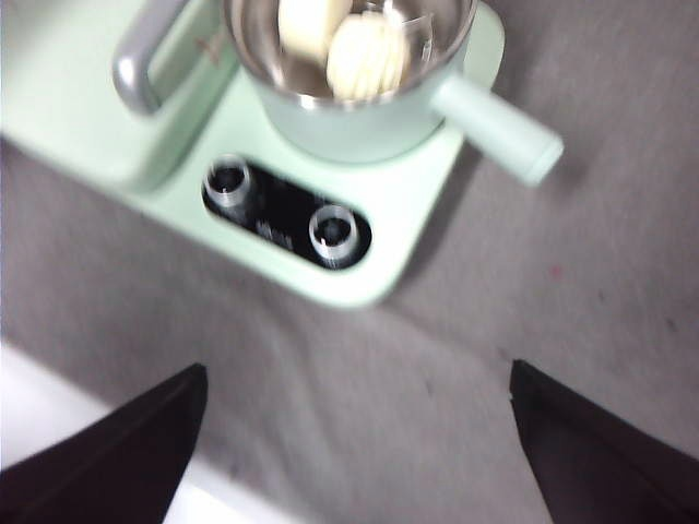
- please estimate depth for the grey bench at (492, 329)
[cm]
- Estimated at 38.2 cm.
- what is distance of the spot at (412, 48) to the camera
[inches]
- Maybe 12.6 in.
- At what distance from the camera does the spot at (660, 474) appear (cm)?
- Estimated at 7.3 cm.
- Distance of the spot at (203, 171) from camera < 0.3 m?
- no
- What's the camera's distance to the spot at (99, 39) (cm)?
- Maybe 36.3 cm.
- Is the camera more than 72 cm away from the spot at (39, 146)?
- no
